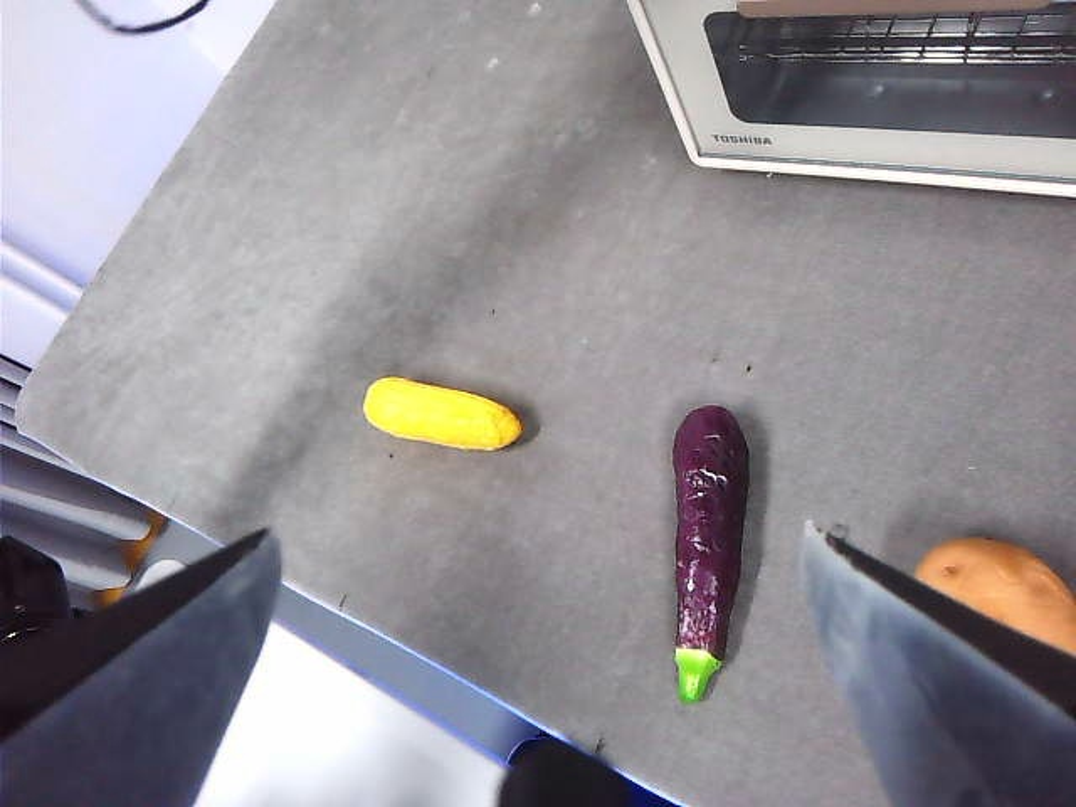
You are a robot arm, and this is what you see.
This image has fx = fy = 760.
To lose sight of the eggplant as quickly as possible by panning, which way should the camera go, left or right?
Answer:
left
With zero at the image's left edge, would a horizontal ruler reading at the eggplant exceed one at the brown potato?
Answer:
no
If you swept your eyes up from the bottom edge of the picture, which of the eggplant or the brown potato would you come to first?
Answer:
the brown potato
